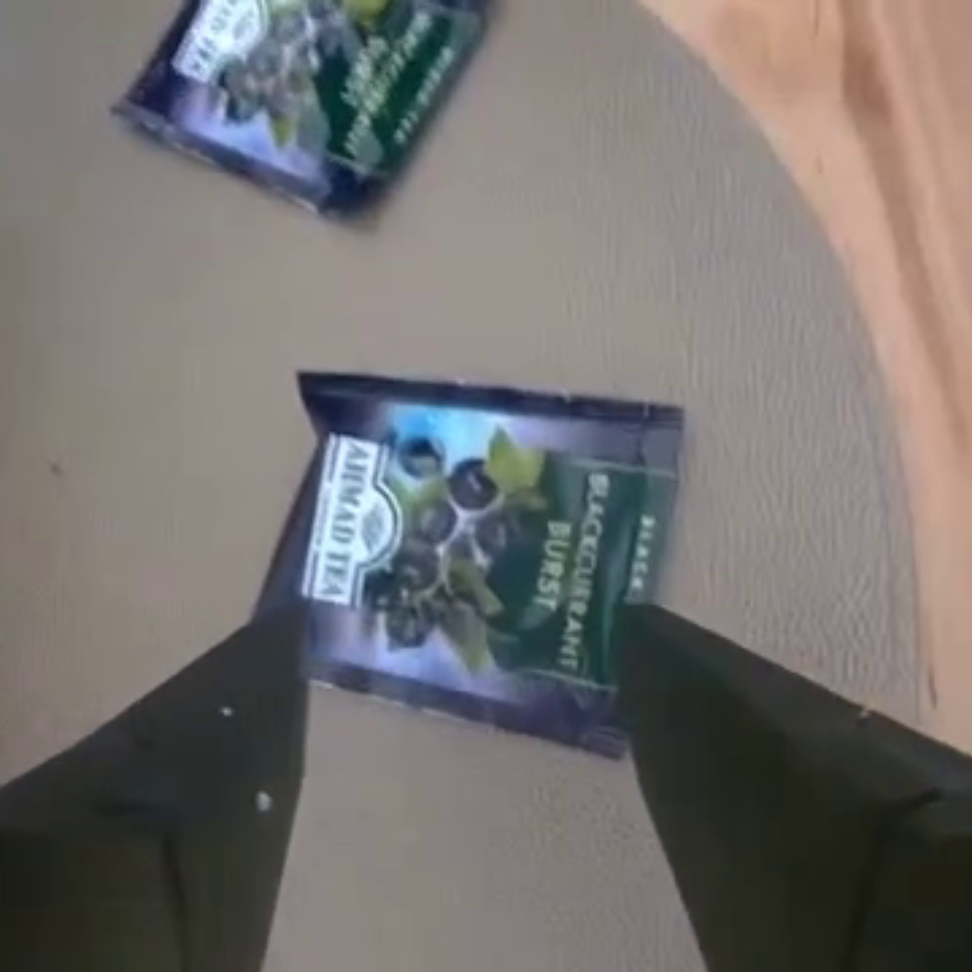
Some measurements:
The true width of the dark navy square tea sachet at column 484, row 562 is 73 mm.
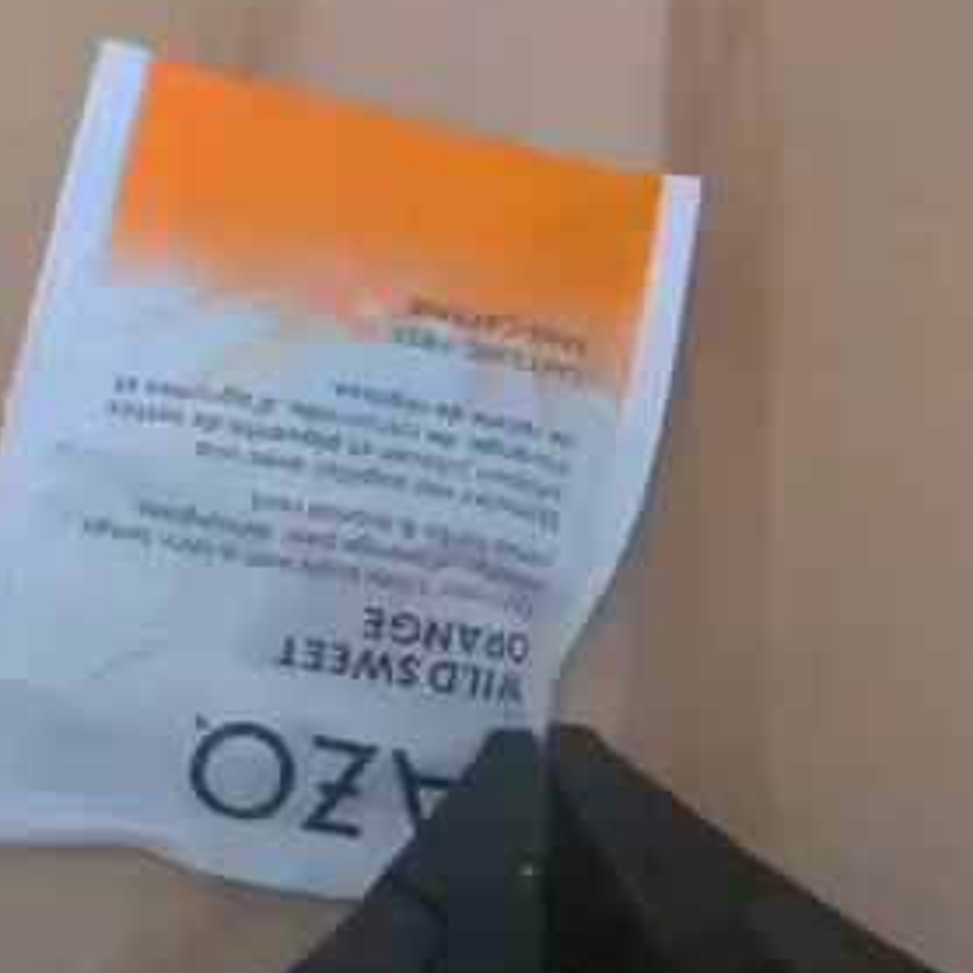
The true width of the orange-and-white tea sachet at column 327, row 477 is 64 mm.
